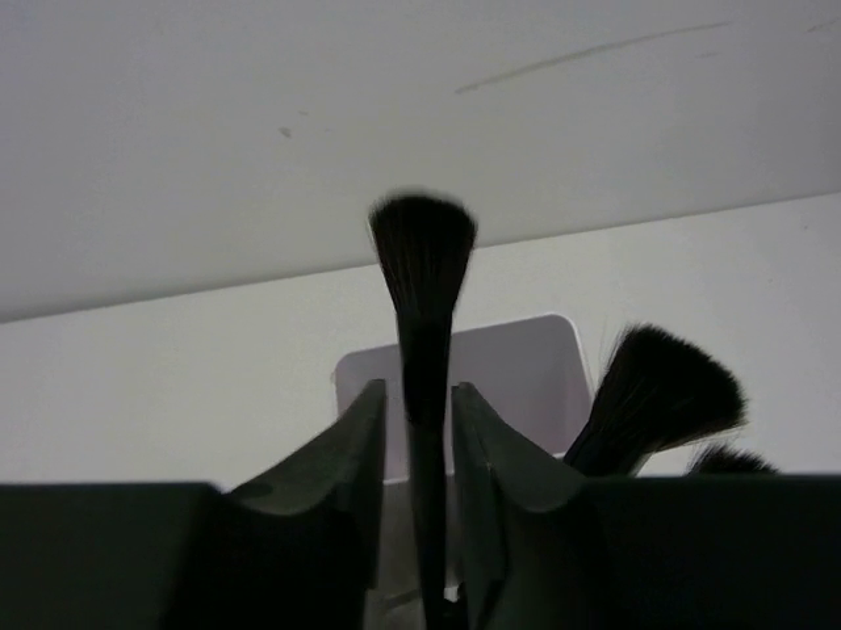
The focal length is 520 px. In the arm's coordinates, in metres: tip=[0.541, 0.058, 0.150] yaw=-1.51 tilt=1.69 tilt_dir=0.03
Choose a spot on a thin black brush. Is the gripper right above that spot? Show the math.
Thin black brush: pixel (421, 341)
Where the gripper would land: (420, 396)
Gap right in the picture ≈ 0.006 m
Gap up in the picture ≈ 0.001 m
Picture right, in the arm's axes = (cos(yaw), sin(yaw)) = (cos(-1.51), sin(-1.51)) = (0.061, -0.998)
Picture up, in the arm's axes = (-sin(yaw), cos(yaw)) = (0.998, 0.061)
Move = gap right · picture right + gap up · picture up = 0.006 · (0.061, -0.998) + 0.001 · (0.998, 0.061) = (0.001, -0.006) m
New position = tip + move = (0.541, 0.058) + (0.001, -0.006) = (0.542, 0.052) m
Distance to move = √(0.001² + (-0.006)²) = 0.006 m
Lined up (within 0.02 m)? 0.006 < 0.02, so yes
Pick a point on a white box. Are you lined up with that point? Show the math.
White box: pixel (519, 361)
Where the gripper would land: (420, 396)
Gap right in the picture ≈ 0.031 m
Gap up in the picture ≈ 0.044 m
Picture right, in the arm's axes = (cos(yaw), sin(yaw)) = (cos(-1.51), sin(-1.51)) = (0.061, -0.998)
Picture up, in the arm's axes = (-sin(yaw), cos(yaw)) = (0.998, 0.061)
Move = gap right · picture right + gap up · picture up = 0.031 · (0.061, -0.998) + 0.044 · (0.998, 0.061) = (0.046, -0.028) m
New position = tip + move = (0.541, 0.058) + (0.046, -0.028) = (0.587, 0.030) m
Distance to move = √(0.046² + (-0.028)²) = 0.054 m
Lined up (within 0.02 m)? 0.054 ≥ 0.02, so no
